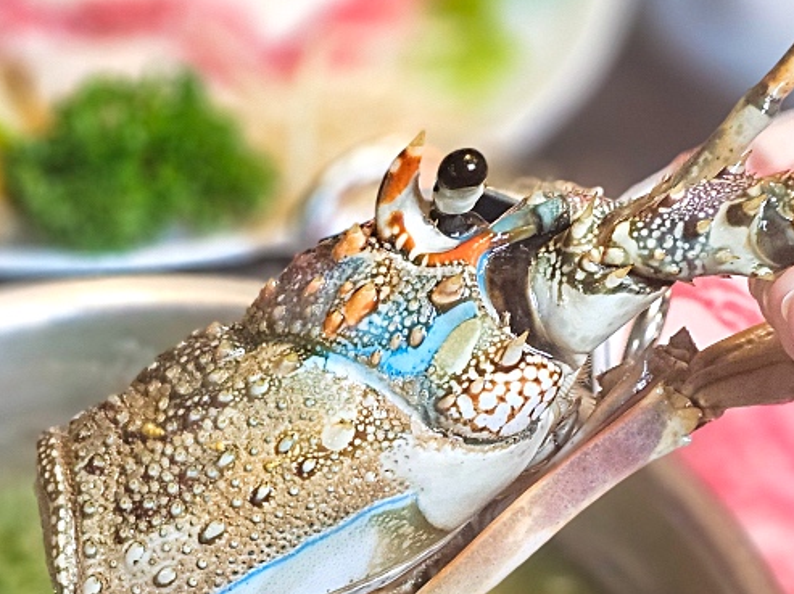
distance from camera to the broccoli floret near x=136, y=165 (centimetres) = 48.9
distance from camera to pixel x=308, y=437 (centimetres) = 31.9
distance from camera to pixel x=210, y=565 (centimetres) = 32.3
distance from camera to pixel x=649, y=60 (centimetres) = 58.6
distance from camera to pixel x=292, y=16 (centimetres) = 55.2
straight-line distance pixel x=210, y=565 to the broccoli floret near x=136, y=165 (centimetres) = 18.9
